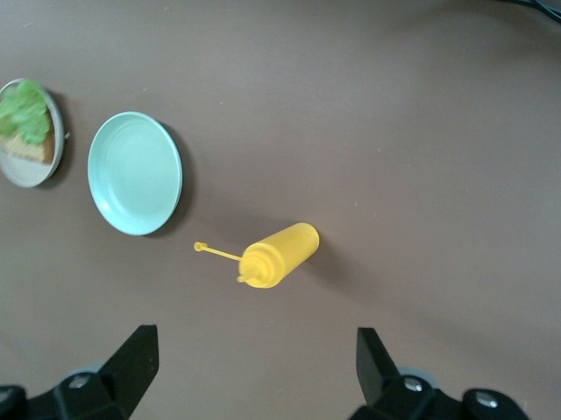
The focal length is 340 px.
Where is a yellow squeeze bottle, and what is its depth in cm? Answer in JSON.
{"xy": [269, 258], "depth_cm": 33.3}
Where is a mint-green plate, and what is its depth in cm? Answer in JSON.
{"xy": [135, 174], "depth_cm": 57.0}
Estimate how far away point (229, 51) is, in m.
0.481
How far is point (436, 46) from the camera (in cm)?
38.1
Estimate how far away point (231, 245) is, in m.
0.519
